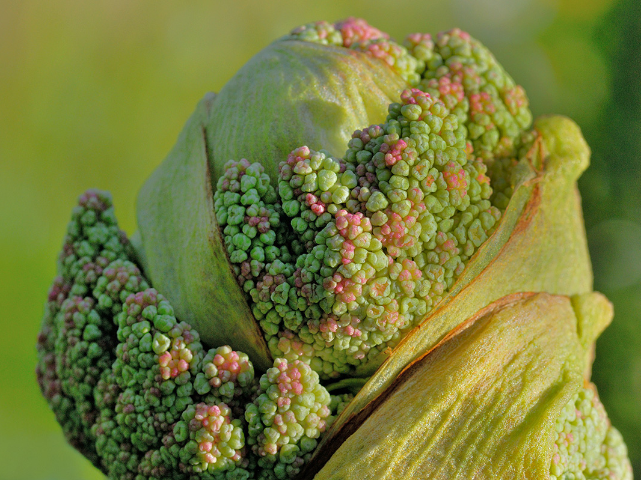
Q: distance from the spot at pixel (474, 374) to the leaf near (503, 260)? [cm]
A: approx. 1.7 cm
Q: Now find how far the spot at pixel (476, 348) is from the dark green bud cluster near (82, 318). [cm]
A: approx. 5.8 cm
Q: Along the viewing direction, how far away is the dark green bud cluster near (82, 318)? [cm]
A: approx. 10.9 cm
Q: Need depth of the spot at pixel (476, 348) from the camera. [cm]
A: approx. 9.9 cm
